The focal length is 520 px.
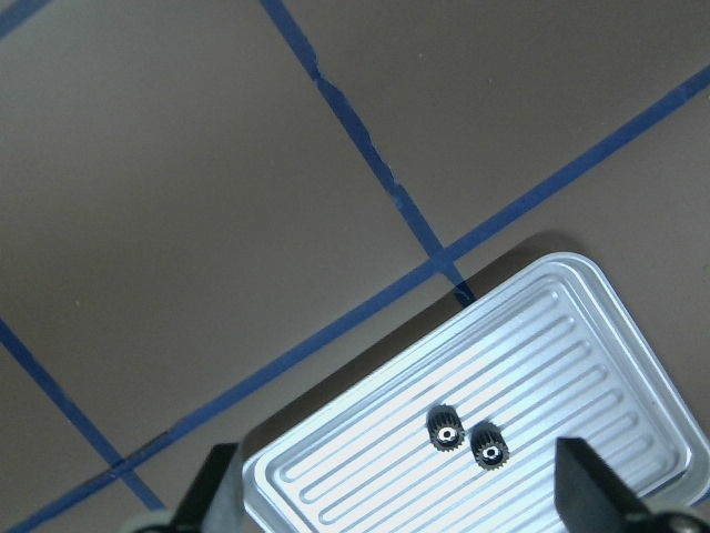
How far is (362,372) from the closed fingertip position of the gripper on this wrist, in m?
0.16

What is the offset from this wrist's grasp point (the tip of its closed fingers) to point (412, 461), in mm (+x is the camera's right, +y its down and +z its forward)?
(23, 67, 169)

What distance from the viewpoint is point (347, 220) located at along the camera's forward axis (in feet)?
0.97

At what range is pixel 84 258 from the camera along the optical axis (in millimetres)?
298

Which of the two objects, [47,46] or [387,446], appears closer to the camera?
[47,46]

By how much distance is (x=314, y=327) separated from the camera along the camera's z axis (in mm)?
310

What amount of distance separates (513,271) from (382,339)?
0.09m

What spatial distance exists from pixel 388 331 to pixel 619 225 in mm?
149

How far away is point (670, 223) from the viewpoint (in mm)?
302

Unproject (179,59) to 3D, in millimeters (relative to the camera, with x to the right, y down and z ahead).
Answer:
(-95, -111, 276)

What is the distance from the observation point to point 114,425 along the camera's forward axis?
0.32 metres

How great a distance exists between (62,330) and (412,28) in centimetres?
26.5

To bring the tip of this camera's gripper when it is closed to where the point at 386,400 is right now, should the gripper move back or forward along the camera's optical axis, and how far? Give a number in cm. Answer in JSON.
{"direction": "forward", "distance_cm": 15.9}

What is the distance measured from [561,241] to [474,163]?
0.230 ft

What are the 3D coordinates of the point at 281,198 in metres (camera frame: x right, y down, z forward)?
(-0.043, -0.039, 0.293)

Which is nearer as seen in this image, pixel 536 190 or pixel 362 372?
pixel 536 190

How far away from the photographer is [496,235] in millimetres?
301

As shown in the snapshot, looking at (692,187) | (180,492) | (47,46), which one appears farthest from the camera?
(180,492)

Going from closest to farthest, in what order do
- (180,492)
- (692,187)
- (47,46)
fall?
1. (47,46)
2. (692,187)
3. (180,492)

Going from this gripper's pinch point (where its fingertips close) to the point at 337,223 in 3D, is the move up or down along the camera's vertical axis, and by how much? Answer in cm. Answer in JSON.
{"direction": "up", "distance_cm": 8.2}

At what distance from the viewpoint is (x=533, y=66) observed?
0.28 m

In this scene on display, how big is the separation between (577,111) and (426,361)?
0.17 metres

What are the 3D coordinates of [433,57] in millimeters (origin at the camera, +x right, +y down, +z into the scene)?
(41, -113, 279)

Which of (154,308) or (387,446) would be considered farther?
(387,446)

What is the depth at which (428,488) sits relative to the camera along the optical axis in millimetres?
333

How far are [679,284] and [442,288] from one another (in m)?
0.14

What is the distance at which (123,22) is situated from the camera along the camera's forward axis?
27.2 cm
